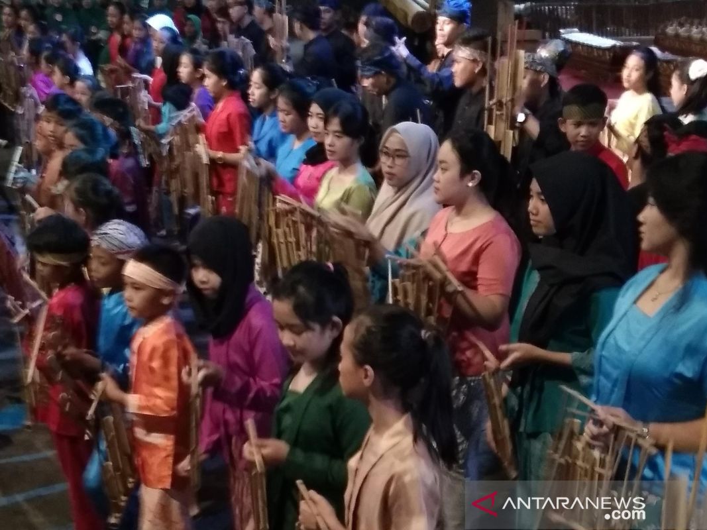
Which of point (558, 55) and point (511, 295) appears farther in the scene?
point (558, 55)

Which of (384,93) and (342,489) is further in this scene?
(384,93)

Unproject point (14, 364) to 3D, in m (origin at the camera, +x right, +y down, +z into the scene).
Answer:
(-1.70, 0.50, 4.70)

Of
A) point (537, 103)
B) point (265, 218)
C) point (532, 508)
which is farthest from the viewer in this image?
point (537, 103)

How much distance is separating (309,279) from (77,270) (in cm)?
103

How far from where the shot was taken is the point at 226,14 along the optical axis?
351 inches

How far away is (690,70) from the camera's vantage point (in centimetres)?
431

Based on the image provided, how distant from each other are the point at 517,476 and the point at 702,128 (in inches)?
54.6

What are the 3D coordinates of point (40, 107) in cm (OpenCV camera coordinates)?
(-192, -96, 573)

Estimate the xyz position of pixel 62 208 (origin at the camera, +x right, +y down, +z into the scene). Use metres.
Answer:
(-1.16, -0.23, 3.71)

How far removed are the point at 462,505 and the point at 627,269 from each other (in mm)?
738

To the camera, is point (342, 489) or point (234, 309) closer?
point (342, 489)

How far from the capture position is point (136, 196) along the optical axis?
187 inches

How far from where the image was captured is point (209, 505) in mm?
3468

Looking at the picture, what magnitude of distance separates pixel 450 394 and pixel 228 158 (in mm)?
2554

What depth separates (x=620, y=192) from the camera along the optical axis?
2311 millimetres

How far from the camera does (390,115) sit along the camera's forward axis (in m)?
4.12

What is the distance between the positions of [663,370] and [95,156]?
9.00 ft

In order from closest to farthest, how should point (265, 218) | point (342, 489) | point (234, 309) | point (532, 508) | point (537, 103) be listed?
point (532, 508), point (342, 489), point (234, 309), point (265, 218), point (537, 103)

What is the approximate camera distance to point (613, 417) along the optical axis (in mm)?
1713

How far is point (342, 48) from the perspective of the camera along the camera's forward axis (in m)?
6.07

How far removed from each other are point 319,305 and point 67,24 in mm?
9660

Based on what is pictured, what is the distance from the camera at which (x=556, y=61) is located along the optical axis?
450 cm
